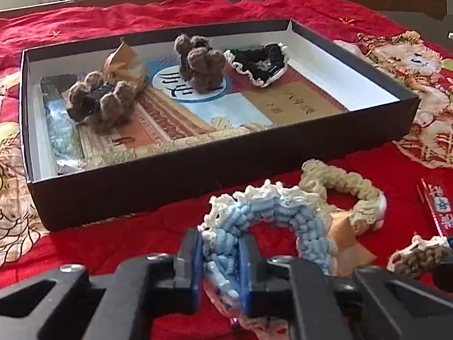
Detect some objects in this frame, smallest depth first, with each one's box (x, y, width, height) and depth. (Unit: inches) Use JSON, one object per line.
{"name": "cream scrunchie", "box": [299, 160, 88, 76], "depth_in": 9.3}
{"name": "brown scrunchie", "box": [67, 71, 68, 63], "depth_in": 11.4}
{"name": "black shallow box", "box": [20, 20, 399, 211], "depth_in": 12.0}
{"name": "brown scrunchie", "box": [174, 33, 52, 60], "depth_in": 13.9}
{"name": "black white scrunchie", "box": [224, 43, 65, 45], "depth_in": 15.6}

